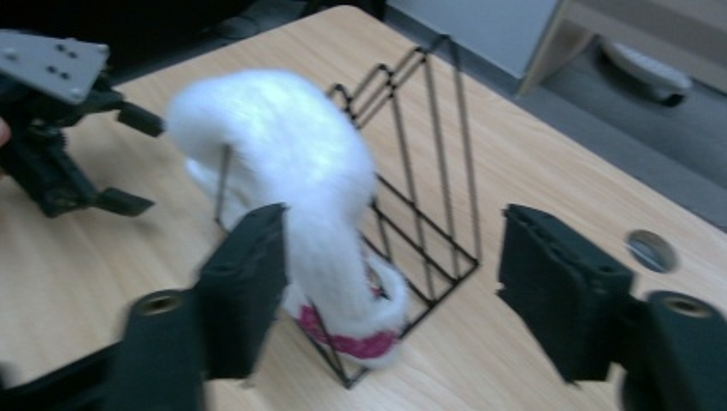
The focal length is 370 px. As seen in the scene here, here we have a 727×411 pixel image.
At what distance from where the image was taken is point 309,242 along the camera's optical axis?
0.591 ft

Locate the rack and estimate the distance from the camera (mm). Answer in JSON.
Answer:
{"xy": [427, 172], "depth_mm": 406}

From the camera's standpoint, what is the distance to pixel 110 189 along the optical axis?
0.295 m

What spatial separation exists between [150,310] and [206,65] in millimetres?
498

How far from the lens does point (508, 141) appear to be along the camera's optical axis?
0.446m

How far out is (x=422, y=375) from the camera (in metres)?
0.283

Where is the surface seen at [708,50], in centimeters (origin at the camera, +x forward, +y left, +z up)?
(101.4, -94.5, 42.3)

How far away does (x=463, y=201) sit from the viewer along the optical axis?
0.386 meters

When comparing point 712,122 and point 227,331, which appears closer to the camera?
point 227,331

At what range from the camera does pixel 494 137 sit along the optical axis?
447mm

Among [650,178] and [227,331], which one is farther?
[650,178]

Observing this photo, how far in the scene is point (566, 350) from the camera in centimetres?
7.5

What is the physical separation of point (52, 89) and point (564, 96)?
1.649m

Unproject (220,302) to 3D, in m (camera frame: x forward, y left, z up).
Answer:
(0.067, 0.026, -0.018)

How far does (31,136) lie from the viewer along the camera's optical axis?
10.51 inches

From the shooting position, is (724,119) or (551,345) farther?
(724,119)

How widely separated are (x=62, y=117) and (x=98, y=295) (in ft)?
0.469

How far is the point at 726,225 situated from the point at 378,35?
129.5cm
